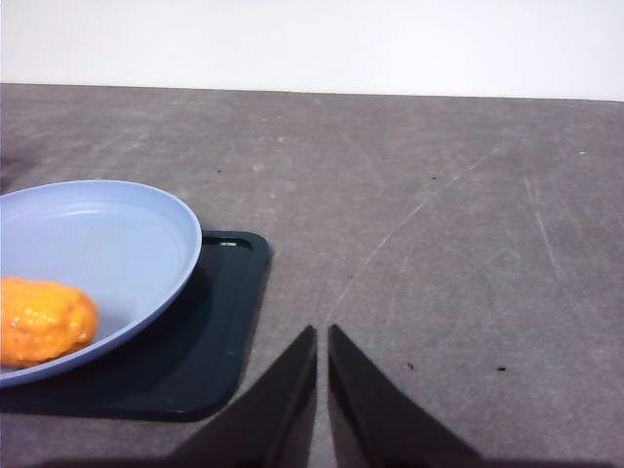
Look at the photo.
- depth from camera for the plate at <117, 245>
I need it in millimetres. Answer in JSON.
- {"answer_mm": 344}
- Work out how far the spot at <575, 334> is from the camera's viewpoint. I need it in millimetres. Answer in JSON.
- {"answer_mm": 278}
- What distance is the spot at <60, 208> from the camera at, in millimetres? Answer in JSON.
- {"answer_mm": 363}
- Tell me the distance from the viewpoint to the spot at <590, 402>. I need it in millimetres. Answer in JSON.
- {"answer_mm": 238}
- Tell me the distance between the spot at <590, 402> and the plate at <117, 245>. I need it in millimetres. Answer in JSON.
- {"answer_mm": 332}
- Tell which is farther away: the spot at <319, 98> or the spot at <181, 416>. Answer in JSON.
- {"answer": "spot at <319, 98>"}
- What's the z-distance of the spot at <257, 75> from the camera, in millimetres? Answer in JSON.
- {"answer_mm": 670}
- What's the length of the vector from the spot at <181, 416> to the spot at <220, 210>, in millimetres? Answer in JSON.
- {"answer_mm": 207}
